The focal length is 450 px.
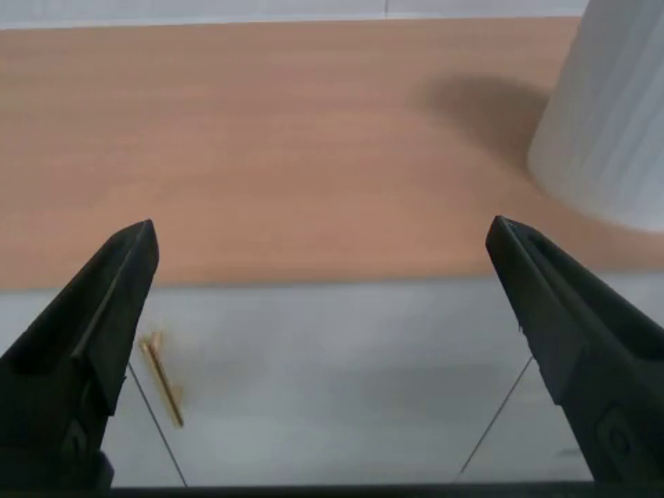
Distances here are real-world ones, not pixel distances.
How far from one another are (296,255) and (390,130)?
21.3 centimetres

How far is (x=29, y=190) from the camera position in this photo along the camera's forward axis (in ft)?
1.234

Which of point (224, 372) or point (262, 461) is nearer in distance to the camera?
point (224, 372)

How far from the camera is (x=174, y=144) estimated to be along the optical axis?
44.3cm

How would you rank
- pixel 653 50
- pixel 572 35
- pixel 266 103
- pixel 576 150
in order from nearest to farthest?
pixel 653 50, pixel 576 150, pixel 266 103, pixel 572 35

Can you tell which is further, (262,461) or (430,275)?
(262,461)

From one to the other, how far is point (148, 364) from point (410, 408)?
30.5cm

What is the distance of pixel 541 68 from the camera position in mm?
630

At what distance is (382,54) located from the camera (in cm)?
65.3

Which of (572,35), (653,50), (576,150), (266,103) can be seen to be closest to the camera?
(653,50)

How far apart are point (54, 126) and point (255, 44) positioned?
32.6cm

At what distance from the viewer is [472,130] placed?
0.490 m

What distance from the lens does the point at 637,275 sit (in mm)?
358

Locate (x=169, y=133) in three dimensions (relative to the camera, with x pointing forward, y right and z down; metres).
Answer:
(0.459, -0.171, -0.121)

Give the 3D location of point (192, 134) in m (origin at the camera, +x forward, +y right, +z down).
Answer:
(0.459, -0.145, -0.119)

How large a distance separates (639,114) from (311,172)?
248 millimetres

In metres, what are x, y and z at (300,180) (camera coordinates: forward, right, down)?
(0.405, -0.029, -0.062)

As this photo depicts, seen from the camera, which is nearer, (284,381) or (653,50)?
(653,50)

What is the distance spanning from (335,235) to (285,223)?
0.137ft

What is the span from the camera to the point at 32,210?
35.6cm

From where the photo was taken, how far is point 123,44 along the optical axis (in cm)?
65.2

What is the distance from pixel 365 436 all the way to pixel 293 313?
30.2 centimetres

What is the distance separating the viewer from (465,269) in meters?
0.335
